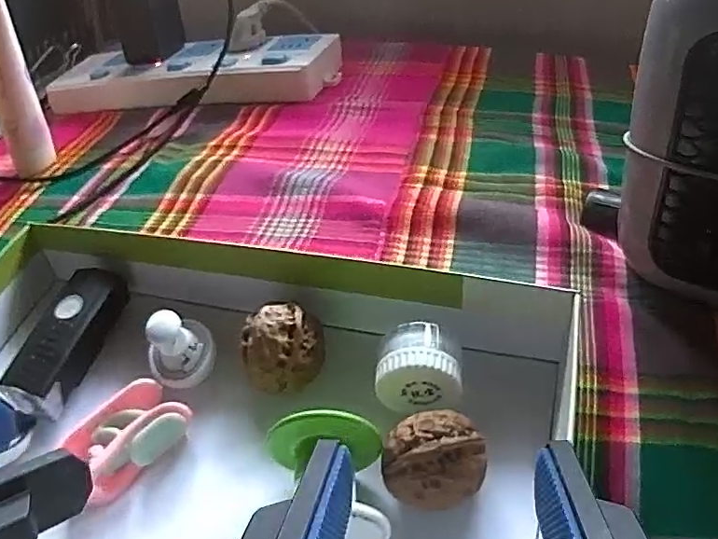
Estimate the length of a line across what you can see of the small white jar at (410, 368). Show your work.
Real span ≈ 2.6 cm
Edges: (374, 372), (459, 363)
Span in pixels = √((459 − 374)² + (372 − 363)²) = 85 px
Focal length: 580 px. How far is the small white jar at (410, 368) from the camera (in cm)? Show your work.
Distance from the camera = focal length × real span ÷ span in pixels = 580 × 2.6 ÷ 85 = 17.7 cm
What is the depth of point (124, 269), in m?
0.22
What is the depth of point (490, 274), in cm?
23.9
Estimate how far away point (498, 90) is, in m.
0.37
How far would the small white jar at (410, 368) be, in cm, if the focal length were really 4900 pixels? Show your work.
Distance from the camera = focal length × real span ÷ span in pixels = 4900 × 2.6 ÷ 85 = 149.9 cm
